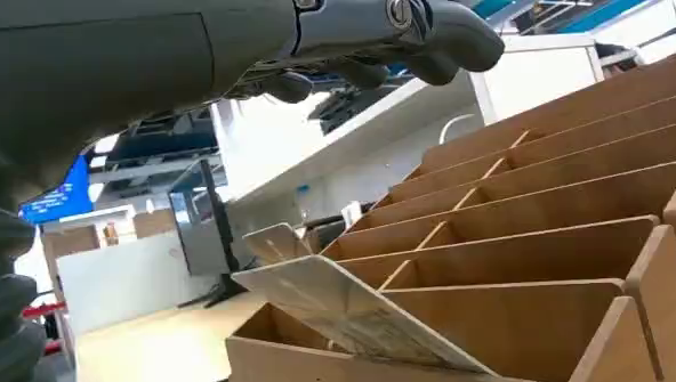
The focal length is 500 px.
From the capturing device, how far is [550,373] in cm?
11.9

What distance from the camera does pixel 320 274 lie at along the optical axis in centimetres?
9.9

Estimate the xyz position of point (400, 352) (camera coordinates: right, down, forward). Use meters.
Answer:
(0.016, 0.040, 0.121)

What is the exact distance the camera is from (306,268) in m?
0.100

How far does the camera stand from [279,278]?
0.370 ft

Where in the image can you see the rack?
(612, 270)

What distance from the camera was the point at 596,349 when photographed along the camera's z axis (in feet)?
0.291

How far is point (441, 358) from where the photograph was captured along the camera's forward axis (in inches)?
4.33

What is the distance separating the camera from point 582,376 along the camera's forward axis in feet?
0.280

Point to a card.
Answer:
(349, 309)

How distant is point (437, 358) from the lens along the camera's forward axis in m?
0.111
